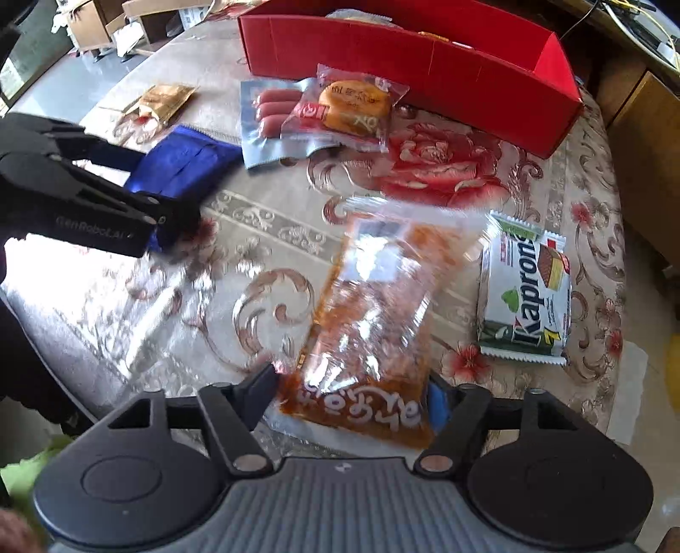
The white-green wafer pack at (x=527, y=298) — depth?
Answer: Approximately 0.155 m
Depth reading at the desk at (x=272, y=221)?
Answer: Approximately 0.189 m
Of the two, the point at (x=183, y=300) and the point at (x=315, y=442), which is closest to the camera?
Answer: The point at (x=315, y=442)
